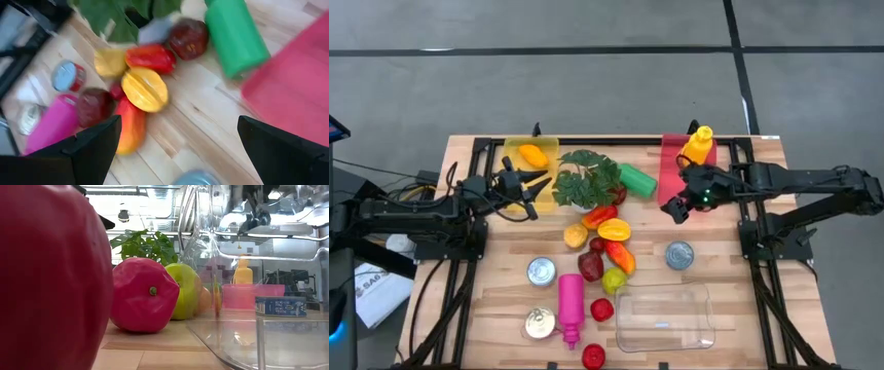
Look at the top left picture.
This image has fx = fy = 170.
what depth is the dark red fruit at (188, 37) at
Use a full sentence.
The distance between the lens and the dark red fruit at (188, 37) is 29.6 centimetres.
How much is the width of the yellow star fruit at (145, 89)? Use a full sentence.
The yellow star fruit at (145, 89) measures 10.2 centimetres across.
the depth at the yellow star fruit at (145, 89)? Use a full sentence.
Relative to the camera, the yellow star fruit at (145, 89) sits at a depth of 30.7 centimetres.
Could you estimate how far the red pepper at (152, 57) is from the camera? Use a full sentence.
The red pepper at (152, 57) is at a depth of 32.8 centimetres.
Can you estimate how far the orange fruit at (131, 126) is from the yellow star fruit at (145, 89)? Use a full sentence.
The distance separating the yellow star fruit at (145, 89) and the orange fruit at (131, 126) is roughly 7.4 centimetres.
